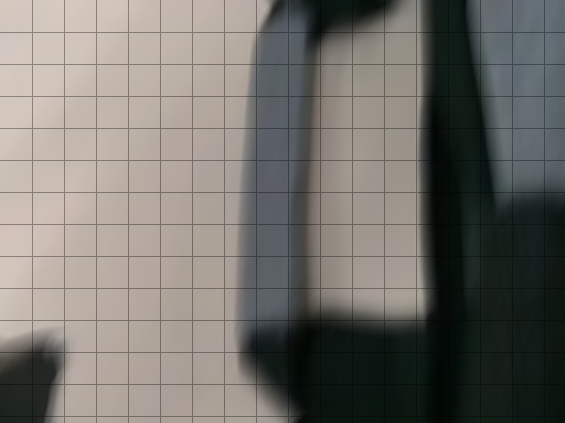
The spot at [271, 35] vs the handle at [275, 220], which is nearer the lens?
The handle at [275, 220] is in front.

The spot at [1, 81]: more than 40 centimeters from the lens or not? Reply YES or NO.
NO

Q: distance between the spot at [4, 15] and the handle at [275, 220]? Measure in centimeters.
roughly 15.0 centimeters

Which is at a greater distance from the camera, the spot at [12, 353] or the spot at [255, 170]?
Probably the spot at [255, 170].

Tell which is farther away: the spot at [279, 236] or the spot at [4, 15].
The spot at [4, 15] is farther.

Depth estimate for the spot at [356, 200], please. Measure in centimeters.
20.2 centimeters or so.

